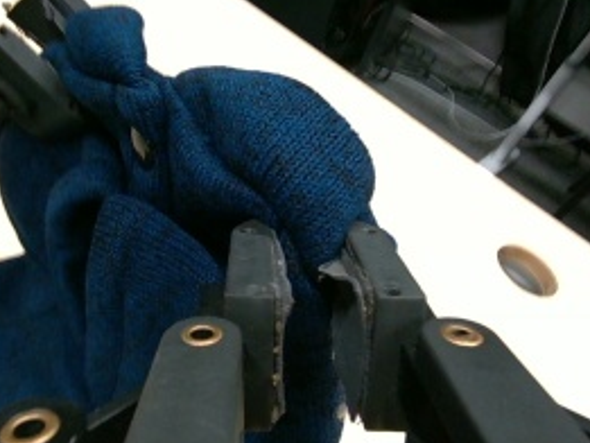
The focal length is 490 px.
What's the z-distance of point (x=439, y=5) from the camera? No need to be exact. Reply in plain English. 2.18 meters.
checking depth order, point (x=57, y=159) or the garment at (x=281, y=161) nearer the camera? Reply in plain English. The garment at (x=281, y=161) is nearer the lens.
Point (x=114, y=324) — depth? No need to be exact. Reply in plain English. Depth: 0.12 meters.
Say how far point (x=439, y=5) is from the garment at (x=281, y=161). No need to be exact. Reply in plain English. It's about 2.36 meters.
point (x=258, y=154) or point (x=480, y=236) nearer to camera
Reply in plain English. That's point (x=258, y=154).
